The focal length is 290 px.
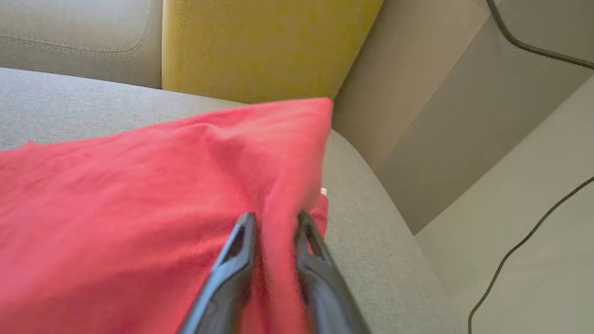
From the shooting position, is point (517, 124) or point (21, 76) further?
point (517, 124)

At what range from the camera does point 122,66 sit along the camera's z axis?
44.0 centimetres

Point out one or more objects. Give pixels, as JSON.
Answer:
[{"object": "garment", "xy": [130, 224]}]

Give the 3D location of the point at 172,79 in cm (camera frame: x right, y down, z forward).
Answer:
(-18.7, -13.2, 41.9)

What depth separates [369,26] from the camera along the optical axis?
0.44 m

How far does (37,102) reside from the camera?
0.24 m

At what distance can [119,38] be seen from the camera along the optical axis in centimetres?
45.1

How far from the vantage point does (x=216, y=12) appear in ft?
1.20

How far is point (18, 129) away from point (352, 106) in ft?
1.40

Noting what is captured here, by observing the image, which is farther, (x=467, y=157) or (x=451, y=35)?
(x=467, y=157)

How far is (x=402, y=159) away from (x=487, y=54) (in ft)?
0.52

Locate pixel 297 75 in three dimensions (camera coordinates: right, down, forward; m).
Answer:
(0.001, -0.141, 0.449)

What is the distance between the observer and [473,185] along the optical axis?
0.51 m

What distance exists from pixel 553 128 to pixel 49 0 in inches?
31.79

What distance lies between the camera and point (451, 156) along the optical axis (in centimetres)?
44.2

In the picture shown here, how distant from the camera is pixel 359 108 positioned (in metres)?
0.47

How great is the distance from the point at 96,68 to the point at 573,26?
617 mm

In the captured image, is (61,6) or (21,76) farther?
(61,6)
